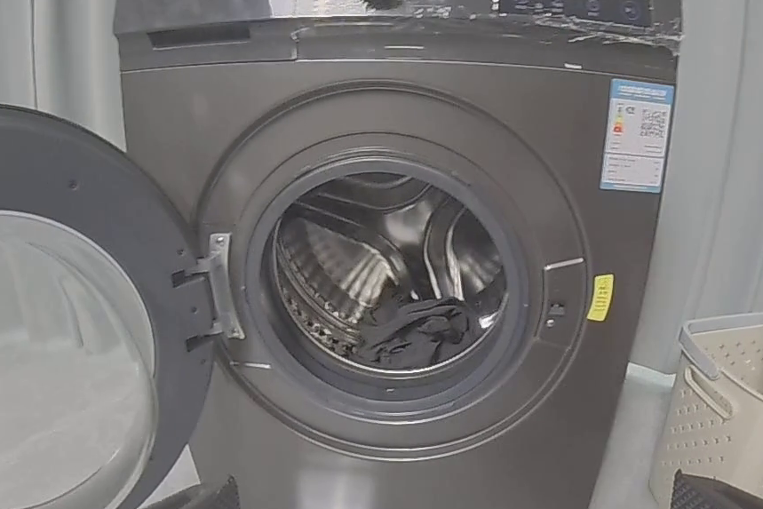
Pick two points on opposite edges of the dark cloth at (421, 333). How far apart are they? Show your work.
True span ≈ 16.1 cm
Opposite edges: (359, 333), (466, 333)
Apparent span = 466 - 359 = 107 px
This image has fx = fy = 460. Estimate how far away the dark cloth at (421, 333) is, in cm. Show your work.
Distance = focal length × true span / apparent span = 460 × 16.1 / 107 = 69.2 cm
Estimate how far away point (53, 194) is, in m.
0.322
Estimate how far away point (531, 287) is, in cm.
50.2
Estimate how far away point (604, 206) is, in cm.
46.1
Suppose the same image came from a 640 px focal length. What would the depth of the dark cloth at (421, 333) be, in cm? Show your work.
Distance = focal length × true span / apparent span = 640 × 16.1 / 107 = 96.3 cm
